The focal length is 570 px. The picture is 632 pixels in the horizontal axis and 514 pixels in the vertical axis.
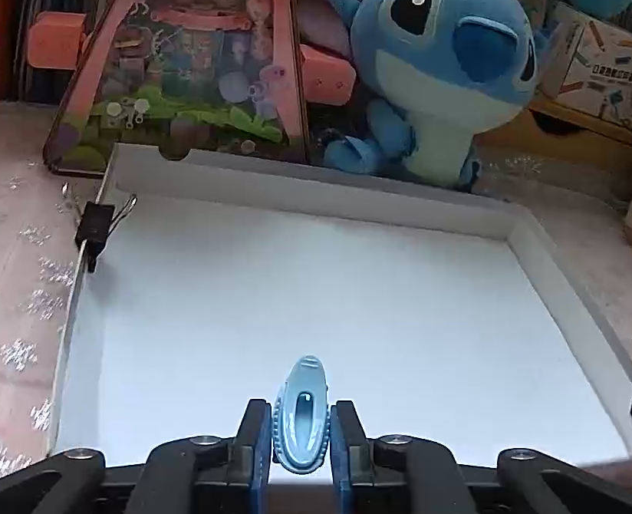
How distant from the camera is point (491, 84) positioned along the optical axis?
1.208 feet

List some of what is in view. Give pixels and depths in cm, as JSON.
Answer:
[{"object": "ribbed light-blue plastic clip", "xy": [303, 419], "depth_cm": 15.9}]

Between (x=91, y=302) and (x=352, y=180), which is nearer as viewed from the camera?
(x=91, y=302)

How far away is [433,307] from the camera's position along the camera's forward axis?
0.342m

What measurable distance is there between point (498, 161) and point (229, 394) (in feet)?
1.215

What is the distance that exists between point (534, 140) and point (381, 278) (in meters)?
0.279

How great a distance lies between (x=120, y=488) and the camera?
0.087 m

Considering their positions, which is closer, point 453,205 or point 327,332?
point 327,332

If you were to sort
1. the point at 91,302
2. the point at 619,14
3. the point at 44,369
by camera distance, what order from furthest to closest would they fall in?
the point at 619,14
the point at 91,302
the point at 44,369

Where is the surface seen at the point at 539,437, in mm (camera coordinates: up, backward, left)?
(-95, -278, -119)

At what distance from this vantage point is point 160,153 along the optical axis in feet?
1.143

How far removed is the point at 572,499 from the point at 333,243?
11.38 inches

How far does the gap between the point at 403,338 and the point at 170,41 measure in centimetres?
23.0

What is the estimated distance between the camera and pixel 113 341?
0.825 ft

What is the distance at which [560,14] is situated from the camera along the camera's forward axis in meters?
0.509

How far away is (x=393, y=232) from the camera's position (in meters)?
0.395

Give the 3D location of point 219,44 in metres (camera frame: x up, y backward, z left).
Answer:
(0.136, -0.345, 0.061)

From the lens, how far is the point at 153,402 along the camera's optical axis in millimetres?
232
